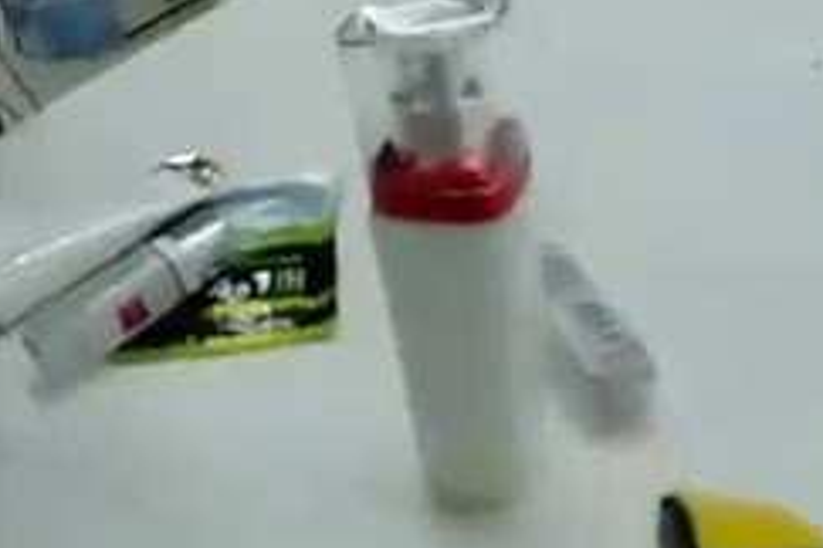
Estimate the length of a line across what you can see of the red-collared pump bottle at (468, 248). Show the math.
Actual size ≈ 4.1 cm
Edge pixels: (378, 262), (535, 238)
Apparent size = √((535 - 378)² + (262 - 238)²) = 159 px
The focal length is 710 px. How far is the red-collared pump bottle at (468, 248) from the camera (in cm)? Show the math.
Distance = focal length · actual size / apparent size = 710 · 4.1 / 159 = 18.3 cm
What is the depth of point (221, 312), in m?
0.348
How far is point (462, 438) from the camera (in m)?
0.207
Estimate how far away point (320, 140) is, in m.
0.498
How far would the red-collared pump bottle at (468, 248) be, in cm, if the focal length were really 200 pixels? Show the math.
Distance = focal length · actual size / apparent size = 200 · 4.1 / 159 = 5.2 cm
